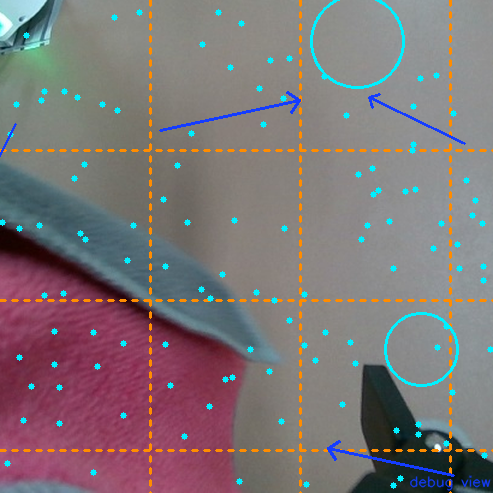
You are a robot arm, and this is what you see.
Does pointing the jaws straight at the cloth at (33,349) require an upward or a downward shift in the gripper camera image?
up

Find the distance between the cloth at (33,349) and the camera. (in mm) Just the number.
119

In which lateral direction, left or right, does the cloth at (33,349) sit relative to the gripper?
left

